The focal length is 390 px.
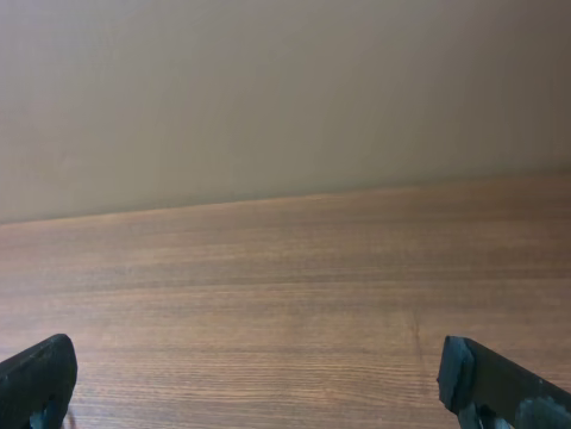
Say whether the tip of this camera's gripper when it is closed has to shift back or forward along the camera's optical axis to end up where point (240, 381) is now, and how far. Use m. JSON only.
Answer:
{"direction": "forward", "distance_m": 0.220}

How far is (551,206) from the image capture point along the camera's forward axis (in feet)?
1.61

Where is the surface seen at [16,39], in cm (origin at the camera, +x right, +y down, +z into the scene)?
(-41.1, -26.7, 56.1)

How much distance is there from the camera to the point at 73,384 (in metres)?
0.09

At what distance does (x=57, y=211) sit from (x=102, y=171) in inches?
5.52

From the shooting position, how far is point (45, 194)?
68.9cm

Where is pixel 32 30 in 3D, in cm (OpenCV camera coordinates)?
(-37.9, -27.6, 55.3)

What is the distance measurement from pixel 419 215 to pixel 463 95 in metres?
0.19

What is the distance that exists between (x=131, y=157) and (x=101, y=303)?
28.8 centimetres

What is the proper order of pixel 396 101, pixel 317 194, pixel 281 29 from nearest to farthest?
pixel 281 29 < pixel 396 101 < pixel 317 194

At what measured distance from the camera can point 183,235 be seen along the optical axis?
56.6 centimetres

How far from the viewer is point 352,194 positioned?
60.7 cm

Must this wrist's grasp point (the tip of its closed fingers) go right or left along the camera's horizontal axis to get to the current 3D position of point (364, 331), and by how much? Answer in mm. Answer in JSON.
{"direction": "right", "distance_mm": 76}

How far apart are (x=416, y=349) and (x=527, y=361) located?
78 mm

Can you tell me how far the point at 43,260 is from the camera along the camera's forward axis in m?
0.56

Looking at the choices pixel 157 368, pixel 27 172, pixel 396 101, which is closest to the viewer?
pixel 157 368

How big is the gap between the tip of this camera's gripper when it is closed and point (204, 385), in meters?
0.26

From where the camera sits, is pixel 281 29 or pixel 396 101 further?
pixel 396 101

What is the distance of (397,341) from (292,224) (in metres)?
0.25

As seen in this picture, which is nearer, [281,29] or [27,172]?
[281,29]

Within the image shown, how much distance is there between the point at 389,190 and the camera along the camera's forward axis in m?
0.60

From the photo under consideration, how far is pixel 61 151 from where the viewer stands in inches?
25.44

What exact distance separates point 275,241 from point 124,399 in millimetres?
261

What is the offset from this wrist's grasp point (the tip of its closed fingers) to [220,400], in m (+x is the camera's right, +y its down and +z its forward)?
(-0.046, 0.112, 0.206)

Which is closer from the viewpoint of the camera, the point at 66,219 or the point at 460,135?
the point at 460,135

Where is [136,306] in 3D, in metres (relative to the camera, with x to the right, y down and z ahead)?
(-0.168, 0.104, 0.425)

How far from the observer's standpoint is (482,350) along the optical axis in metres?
0.09
